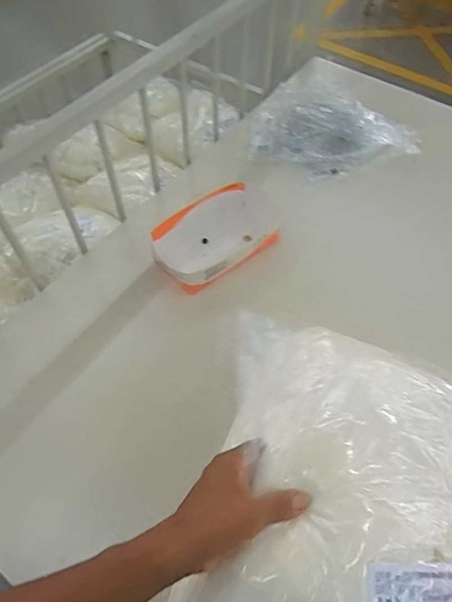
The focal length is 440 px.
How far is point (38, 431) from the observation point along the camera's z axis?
60.9cm

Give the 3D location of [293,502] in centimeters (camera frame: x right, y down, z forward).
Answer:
(6.0, 17.9, 39.3)

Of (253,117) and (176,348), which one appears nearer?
(176,348)

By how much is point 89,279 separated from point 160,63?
14.28 inches

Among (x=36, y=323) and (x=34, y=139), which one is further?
(x=36, y=323)

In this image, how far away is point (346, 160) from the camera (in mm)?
872

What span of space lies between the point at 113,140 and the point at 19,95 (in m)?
0.299

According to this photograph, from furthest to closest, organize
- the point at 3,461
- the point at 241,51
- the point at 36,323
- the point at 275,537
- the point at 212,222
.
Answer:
1. the point at 241,51
2. the point at 212,222
3. the point at 36,323
4. the point at 3,461
5. the point at 275,537

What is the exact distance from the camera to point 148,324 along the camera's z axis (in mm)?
695

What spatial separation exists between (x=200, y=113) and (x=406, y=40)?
4.533 ft

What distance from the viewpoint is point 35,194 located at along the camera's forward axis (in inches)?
47.70

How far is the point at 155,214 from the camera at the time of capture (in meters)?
0.824

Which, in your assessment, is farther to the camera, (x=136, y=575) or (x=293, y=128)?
(x=293, y=128)

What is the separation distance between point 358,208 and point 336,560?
0.631 meters

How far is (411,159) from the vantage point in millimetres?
858

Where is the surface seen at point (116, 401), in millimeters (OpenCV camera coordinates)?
(-159, 146, 644)

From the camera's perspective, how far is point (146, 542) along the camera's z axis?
1.151 ft

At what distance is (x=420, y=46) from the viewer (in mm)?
2054

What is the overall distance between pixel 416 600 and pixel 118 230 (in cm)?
67.2

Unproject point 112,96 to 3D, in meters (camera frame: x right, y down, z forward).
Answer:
(-0.169, -0.305, 0.658)

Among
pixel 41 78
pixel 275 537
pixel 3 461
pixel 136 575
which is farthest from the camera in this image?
pixel 41 78

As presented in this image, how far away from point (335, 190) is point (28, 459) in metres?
0.685

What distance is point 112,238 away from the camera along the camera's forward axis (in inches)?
30.72
